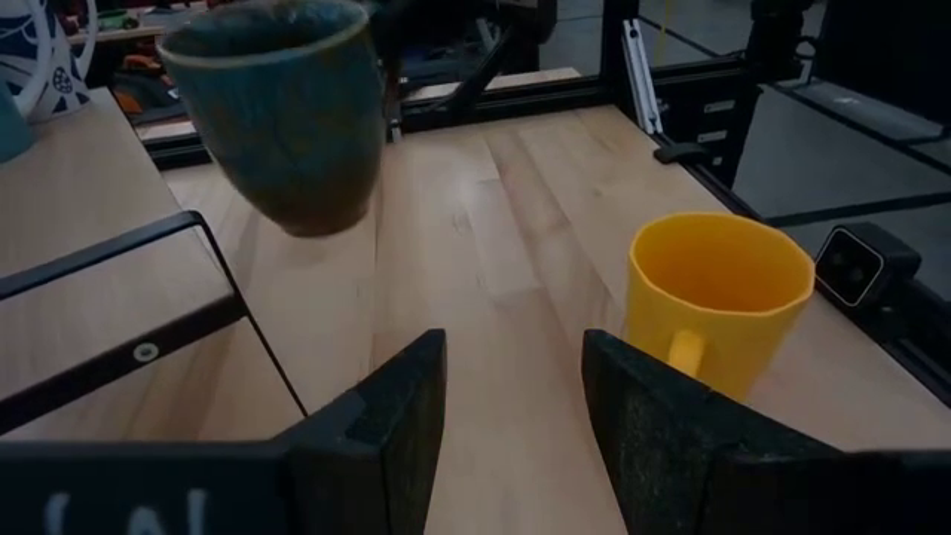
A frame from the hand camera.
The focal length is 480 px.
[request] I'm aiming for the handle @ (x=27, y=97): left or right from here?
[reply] left
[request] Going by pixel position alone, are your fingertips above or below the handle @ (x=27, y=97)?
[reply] below
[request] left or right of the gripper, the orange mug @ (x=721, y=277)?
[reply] right
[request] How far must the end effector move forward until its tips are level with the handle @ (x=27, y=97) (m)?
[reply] roughly 0.256 m
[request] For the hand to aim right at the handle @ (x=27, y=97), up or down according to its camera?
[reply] up
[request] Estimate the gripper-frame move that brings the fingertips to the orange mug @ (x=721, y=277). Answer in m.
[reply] 0.137 m right, 0.047 m down and 0.177 m forward
